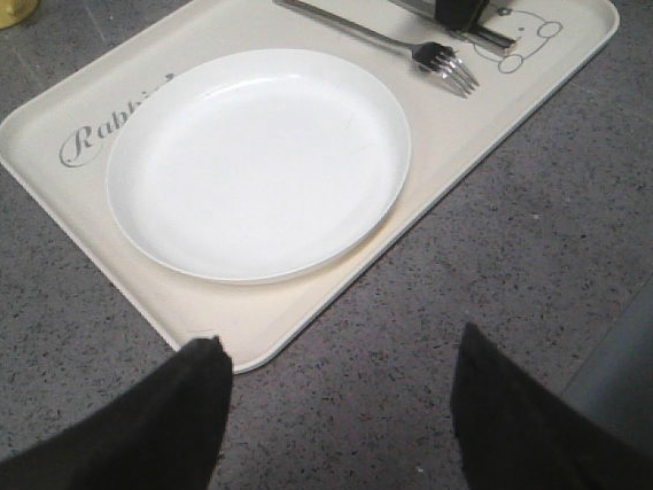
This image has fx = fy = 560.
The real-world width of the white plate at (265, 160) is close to 0.182 meters.
